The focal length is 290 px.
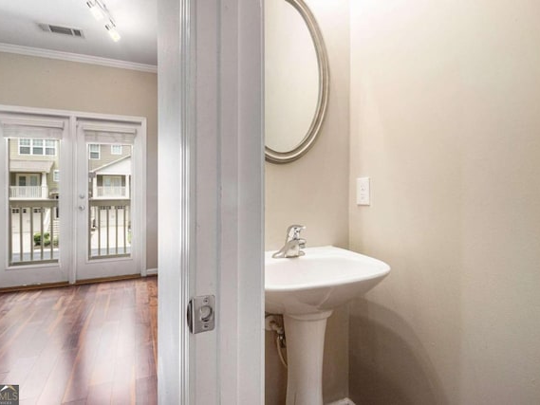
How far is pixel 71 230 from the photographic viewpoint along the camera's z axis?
3.45 metres

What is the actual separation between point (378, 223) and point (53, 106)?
374 cm

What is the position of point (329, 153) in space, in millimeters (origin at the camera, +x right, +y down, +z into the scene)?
(279, -232, 1391)

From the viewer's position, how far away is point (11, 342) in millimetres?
2074

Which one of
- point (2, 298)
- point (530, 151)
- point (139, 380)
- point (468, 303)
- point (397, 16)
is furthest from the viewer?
point (2, 298)

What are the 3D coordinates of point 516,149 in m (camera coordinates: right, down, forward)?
(0.71, -0.15, 0.87)

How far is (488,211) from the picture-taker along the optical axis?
0.94 meters

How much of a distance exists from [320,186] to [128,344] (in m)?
1.81

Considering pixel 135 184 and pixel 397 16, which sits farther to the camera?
pixel 135 184

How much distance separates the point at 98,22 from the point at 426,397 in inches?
144

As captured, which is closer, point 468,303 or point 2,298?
point 468,303

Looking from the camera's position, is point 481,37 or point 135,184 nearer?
point 481,37

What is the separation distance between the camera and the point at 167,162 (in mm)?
621

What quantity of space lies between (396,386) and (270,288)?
33.6 inches

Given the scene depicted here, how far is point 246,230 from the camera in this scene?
50 centimetres

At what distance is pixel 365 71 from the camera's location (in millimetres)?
1367

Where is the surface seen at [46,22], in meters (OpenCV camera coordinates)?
(-2.09, -1.68, 2.69)

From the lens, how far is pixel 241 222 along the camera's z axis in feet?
1.63

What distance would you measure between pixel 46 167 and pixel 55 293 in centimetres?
143

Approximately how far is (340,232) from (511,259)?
0.66 metres

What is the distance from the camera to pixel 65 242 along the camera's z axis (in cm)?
342

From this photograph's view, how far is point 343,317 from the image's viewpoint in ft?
4.81

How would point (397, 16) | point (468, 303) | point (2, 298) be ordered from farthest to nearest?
1. point (2, 298)
2. point (397, 16)
3. point (468, 303)
